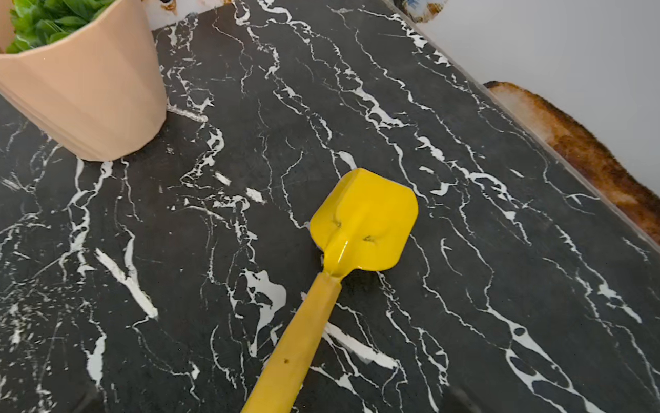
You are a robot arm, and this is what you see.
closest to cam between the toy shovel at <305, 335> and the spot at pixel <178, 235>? toy shovel at <305, 335>
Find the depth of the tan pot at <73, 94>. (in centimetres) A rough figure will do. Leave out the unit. 22
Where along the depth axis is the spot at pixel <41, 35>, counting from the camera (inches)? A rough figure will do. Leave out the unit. 8
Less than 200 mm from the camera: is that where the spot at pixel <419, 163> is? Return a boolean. False
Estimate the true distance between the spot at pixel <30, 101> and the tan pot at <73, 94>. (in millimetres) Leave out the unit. 31
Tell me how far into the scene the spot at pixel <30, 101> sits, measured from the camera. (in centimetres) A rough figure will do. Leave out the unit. 22
